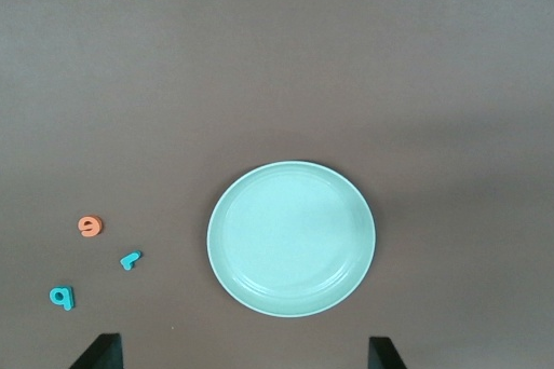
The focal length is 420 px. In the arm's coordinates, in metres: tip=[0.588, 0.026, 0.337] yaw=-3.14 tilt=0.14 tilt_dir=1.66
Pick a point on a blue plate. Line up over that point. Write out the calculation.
Blue plate: at (292, 229)
Spot straight below the gripper: (260, 173)
Error right in the picture ≈ 0.036 m
Error up in the picture ≈ -0.072 m
Picture right, in the arm's axes = (cos(yaw), sin(yaw)) = (cos(-3.14), sin(-3.14)) = (-1.000, -0.002)
Picture up, in the arm's axes = (-sin(yaw), cos(yaw)) = (0.002, -1.000)
Move = error right × picture right + error up × picture up = 0.036 × (-1.000, -0.002) + (-0.072) × (0.002, -1.000) = (-0.036, 0.072) m
Target = tip + move = (0.588, 0.026) + (-0.036, 0.072) = (0.552, 0.098) m
Distance to move = √((-0.036)² + 0.072²) = 0.080 m
Lined up to begin with (within 0.02 m)? 0.080 ≥ 0.02, so no
